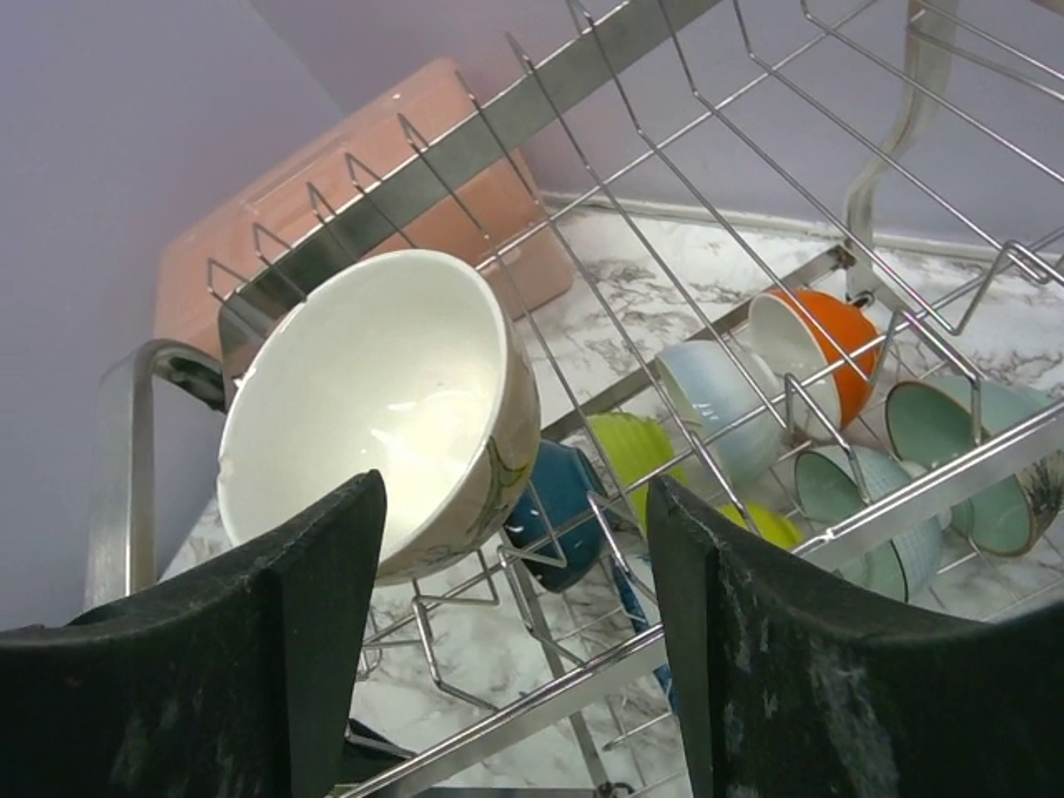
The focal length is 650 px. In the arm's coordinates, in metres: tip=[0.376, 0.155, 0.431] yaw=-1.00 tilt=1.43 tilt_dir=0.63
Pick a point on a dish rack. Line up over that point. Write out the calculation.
Dish rack: pixel (374, 215)
Spot straight below the gripper: (766, 700)
Error right in the picture ≈ -0.107 m
Error up in the picture ≈ 0.193 m
Picture right, in the arm's axes = (cos(yaw), sin(yaw)) = (cos(-1.00), sin(-1.00)) = (0.540, -0.841)
Picture up, in the arm's axes = (-sin(yaw), cos(yaw)) = (0.841, 0.540)
Move = error right × picture right + error up × picture up = -0.107 × (0.540, -0.841) + 0.193 × (0.841, 0.540) = (0.105, 0.194) m
Target = tip + move = (0.376, 0.155) + (0.105, 0.194) = (0.481, 0.349) m
Distance to move = √(0.105² + 0.194²) = 0.221 m
Lined up to begin with (within 0.02 m)? 0.221 ≥ 0.02, so no
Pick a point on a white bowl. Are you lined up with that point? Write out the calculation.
White bowl: pixel (396, 373)
Spot straight below the gripper: (766, 700)
Error right in the picture ≈ -0.076 m
Error up in the picture ≈ 0.085 m
Picture right, in the arm's axes = (cos(yaw), sin(yaw)) = (cos(-1.00), sin(-1.00)) = (0.540, -0.841)
Picture up, in the arm's axes = (-sin(yaw), cos(yaw)) = (0.841, 0.540)
Move = error right × picture right + error up × picture up = -0.076 × (0.540, -0.841) + 0.085 × (0.841, 0.540) = (0.030, 0.110) m
Target = tip + move = (0.376, 0.155) + (0.030, 0.110) = (0.406, 0.265) m
Distance to move = √(0.030² + 0.110²) = 0.114 m
Lined up (within 0.02 m)? 0.114 ≥ 0.02, so no
